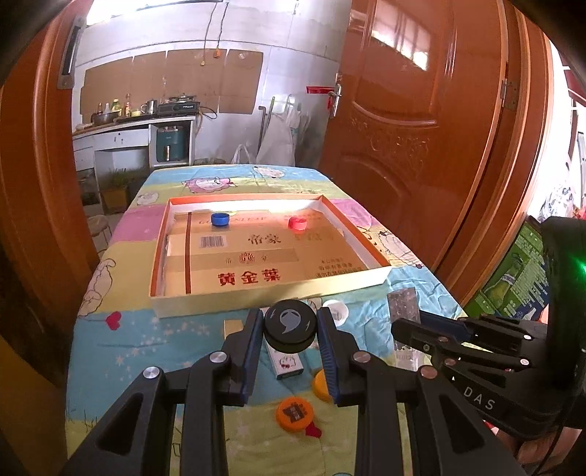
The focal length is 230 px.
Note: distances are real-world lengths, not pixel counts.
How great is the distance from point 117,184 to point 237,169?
156.8 cm

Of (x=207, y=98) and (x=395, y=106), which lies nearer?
(x=395, y=106)

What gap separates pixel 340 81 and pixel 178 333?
47.53 inches

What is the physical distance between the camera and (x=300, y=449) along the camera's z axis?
13.0 cm

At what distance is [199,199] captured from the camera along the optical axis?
365mm

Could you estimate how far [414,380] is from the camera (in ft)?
0.206

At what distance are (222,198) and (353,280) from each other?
10.40 inches

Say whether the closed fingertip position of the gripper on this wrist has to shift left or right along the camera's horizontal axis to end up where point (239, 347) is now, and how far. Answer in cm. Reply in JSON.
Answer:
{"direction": "left", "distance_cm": 2.0}

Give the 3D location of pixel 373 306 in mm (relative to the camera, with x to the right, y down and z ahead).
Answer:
(103, 63, 265)

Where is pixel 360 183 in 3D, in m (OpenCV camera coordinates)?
(0.294, -0.307, 0.882)

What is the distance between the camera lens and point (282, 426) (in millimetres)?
142

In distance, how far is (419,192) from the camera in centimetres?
62.0

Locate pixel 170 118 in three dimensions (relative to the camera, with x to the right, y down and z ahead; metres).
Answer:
(-0.826, -0.947, 1.170)

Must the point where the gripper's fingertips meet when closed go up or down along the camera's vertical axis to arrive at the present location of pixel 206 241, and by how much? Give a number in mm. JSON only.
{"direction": "up", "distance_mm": 55}

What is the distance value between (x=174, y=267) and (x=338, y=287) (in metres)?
0.205

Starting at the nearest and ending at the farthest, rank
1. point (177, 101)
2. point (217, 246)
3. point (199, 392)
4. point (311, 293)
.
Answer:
point (199, 392) < point (311, 293) < point (217, 246) < point (177, 101)

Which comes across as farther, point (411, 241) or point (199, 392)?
point (411, 241)

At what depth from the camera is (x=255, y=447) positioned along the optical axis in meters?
0.126

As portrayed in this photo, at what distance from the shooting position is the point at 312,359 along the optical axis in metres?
0.194

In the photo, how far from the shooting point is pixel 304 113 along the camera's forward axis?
71.98 inches

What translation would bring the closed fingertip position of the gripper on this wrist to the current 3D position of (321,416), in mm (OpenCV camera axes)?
(27, 103, 26)

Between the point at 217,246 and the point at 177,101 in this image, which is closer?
the point at 217,246

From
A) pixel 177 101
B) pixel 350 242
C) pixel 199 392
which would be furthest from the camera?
pixel 177 101

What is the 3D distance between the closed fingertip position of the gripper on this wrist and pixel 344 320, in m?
0.129

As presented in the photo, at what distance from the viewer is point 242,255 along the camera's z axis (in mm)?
296

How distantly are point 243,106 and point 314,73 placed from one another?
0.794 m

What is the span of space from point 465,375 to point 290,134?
1.566 metres
